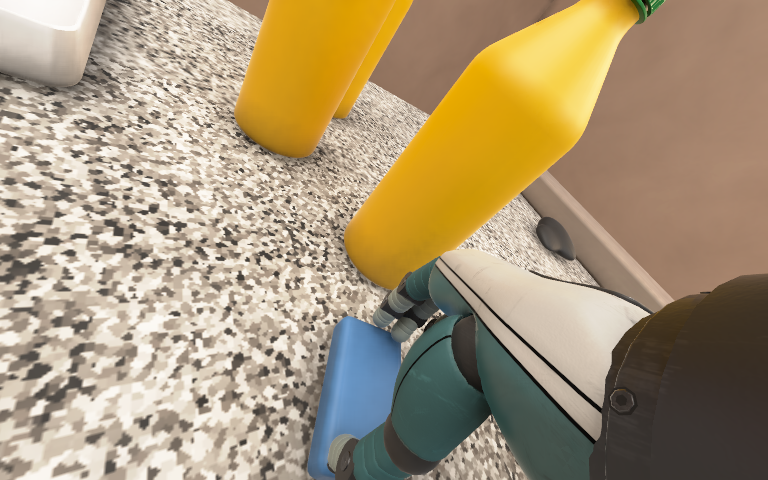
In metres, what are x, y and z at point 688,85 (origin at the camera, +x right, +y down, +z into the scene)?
(1.306, -0.663, 1.259)

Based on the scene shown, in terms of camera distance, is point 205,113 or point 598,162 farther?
point 598,162

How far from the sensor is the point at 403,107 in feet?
2.532

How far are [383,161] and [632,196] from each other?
1469 millimetres

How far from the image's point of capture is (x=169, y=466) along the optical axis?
12.6cm

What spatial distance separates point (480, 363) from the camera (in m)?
0.073

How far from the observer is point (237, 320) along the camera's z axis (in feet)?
0.594

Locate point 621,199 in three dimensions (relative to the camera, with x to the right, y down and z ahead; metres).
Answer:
(1.131, -0.193, 1.397)

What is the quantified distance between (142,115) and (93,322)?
184mm

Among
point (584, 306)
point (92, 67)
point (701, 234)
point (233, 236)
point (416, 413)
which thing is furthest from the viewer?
point (701, 234)

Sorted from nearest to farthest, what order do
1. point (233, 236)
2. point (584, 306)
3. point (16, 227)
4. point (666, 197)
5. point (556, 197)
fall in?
point (584, 306) < point (16, 227) < point (233, 236) < point (556, 197) < point (666, 197)

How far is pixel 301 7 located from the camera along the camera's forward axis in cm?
23.0

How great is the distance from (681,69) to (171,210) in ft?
6.366

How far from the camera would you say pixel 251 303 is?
19.3 cm

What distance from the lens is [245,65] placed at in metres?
0.405

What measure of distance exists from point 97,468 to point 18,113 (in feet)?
0.714

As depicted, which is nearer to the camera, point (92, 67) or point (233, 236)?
point (233, 236)

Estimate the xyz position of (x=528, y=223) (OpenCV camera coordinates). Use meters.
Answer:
(0.370, -0.042, 0.751)

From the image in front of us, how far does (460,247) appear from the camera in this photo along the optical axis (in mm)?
430

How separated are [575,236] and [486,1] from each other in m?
1.483

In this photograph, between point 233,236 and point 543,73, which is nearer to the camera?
point 543,73

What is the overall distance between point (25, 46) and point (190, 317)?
0.676ft

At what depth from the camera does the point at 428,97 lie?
75.54 inches
